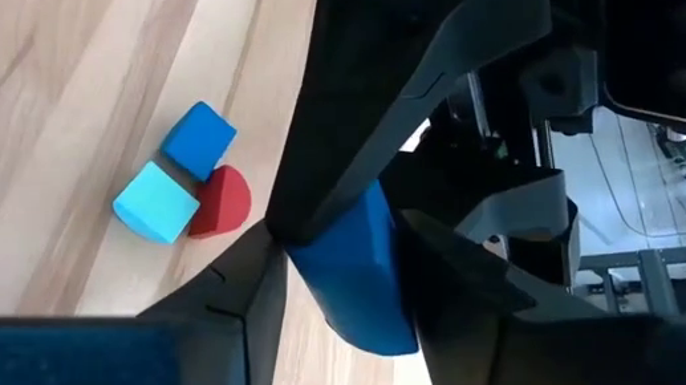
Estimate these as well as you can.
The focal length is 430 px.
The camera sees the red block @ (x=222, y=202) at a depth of 23.8 cm.
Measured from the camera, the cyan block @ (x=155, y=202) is 22.2 cm away.
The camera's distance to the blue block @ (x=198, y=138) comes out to 24.6 cm.
